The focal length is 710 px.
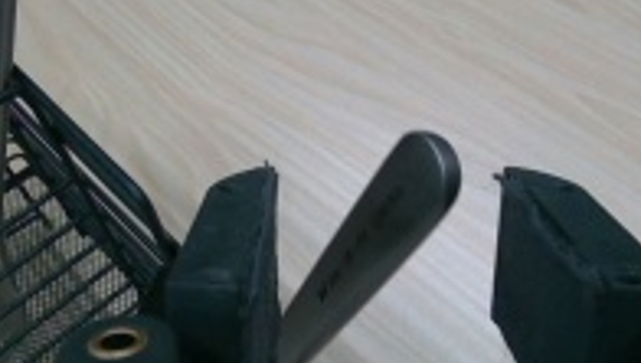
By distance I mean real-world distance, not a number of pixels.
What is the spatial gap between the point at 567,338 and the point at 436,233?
9.09 inches

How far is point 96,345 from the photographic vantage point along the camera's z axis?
70mm

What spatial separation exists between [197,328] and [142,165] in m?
0.285

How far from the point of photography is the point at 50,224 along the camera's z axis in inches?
12.12

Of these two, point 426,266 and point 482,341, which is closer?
point 482,341

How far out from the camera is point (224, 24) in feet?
1.333

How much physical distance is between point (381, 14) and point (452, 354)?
0.671 ft

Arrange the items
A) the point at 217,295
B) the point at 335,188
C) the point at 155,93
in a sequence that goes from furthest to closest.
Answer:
1. the point at 155,93
2. the point at 335,188
3. the point at 217,295

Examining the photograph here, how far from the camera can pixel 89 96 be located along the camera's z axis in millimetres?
380

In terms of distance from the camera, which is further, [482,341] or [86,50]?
[86,50]

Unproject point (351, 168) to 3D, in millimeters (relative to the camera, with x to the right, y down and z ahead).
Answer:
(15, -6, 334)

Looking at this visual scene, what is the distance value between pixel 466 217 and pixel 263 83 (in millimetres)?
131

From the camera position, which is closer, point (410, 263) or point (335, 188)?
point (410, 263)

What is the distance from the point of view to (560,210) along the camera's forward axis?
0.087 m

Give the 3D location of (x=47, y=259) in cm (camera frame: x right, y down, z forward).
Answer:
(-12.1, 3.5, 31.5)

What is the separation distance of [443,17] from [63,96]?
21.2cm

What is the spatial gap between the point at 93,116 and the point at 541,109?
22.8 cm

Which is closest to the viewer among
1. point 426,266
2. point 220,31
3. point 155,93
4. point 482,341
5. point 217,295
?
point 217,295

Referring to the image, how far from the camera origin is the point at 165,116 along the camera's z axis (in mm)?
366

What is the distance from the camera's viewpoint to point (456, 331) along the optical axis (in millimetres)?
280

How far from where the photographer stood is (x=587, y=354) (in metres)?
0.074

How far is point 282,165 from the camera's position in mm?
340

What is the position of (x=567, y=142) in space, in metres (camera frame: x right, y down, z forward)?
(0.116, -0.018, 0.333)
